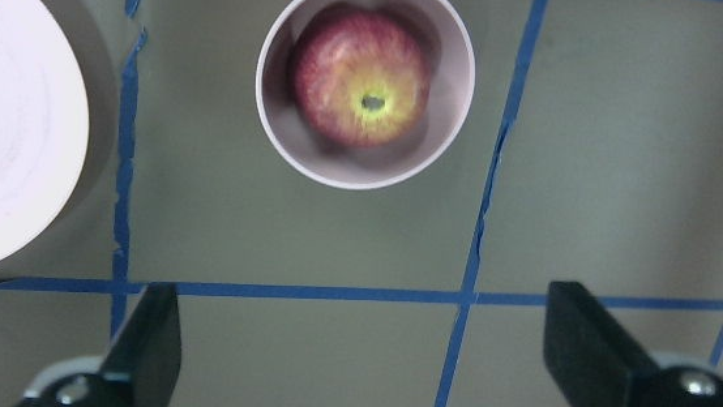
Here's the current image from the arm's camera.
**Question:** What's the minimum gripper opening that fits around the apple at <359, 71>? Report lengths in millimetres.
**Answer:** Probably around 73 mm.

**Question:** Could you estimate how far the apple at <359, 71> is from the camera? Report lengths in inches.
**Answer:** About 12.0 in.

